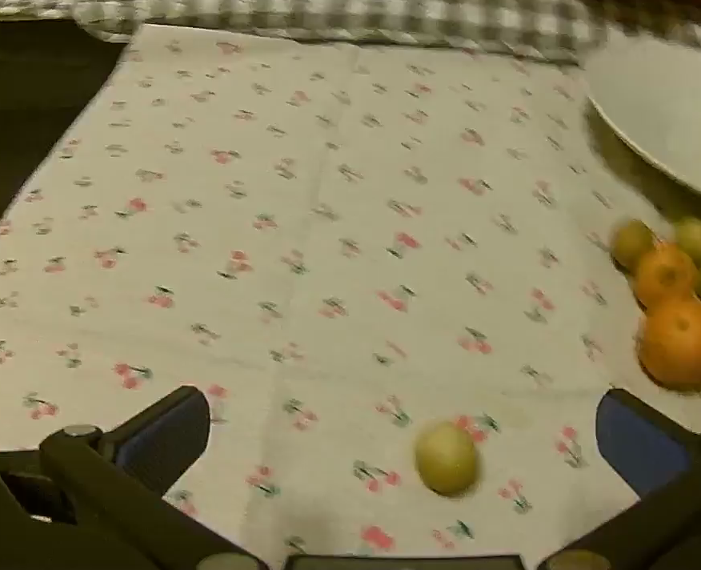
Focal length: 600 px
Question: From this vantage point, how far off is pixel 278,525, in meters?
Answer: 0.209 meters

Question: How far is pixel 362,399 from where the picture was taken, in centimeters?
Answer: 24.7 centimeters

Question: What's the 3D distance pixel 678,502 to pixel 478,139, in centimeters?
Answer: 32.0 centimeters

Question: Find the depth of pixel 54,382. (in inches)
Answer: 9.7 inches

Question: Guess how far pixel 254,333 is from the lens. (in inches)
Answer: 10.5 inches

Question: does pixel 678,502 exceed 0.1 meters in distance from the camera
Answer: no

